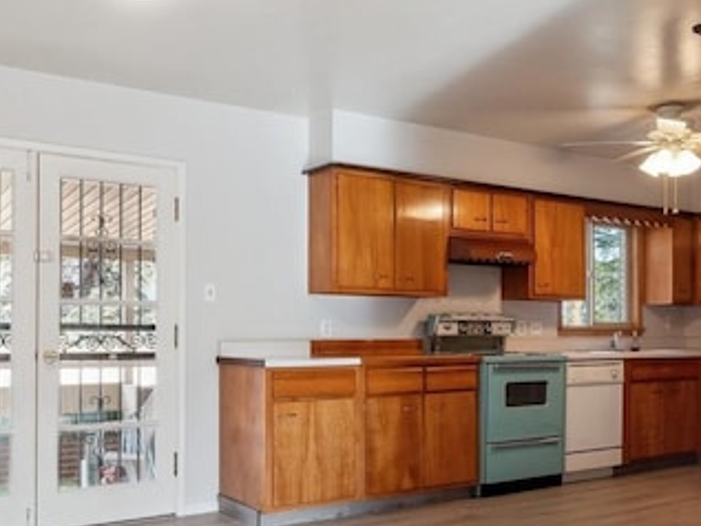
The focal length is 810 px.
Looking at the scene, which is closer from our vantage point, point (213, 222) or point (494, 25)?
point (494, 25)

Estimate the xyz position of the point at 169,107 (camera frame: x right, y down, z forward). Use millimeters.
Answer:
(-1076, -916, 5000)

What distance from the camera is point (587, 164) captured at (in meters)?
6.68

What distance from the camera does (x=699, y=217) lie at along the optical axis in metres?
7.31

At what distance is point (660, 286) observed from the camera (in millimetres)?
7089

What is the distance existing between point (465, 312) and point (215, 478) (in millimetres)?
2215

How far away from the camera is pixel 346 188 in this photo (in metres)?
5.22

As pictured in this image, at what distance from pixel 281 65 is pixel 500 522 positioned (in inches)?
112

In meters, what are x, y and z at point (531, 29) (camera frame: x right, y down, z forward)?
(0.86, -1.08, 3.90)

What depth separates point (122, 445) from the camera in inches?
185

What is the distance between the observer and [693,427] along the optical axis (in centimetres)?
652

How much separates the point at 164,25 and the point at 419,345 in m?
2.87

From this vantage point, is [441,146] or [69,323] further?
[441,146]

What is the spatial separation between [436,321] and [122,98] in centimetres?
248

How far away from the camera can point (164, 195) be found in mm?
4960

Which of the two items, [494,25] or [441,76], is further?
[441,76]

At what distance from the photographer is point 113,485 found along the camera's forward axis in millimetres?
4647

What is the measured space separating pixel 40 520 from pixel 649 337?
531 cm

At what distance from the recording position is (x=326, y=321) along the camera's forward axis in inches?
214

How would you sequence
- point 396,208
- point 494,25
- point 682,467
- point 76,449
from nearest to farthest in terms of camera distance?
1. point 494,25
2. point 76,449
3. point 396,208
4. point 682,467

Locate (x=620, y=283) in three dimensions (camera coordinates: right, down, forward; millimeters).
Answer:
(2387, 194, 7107)

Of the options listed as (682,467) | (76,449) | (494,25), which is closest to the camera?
(494,25)

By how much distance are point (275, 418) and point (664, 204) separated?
14.2 feet
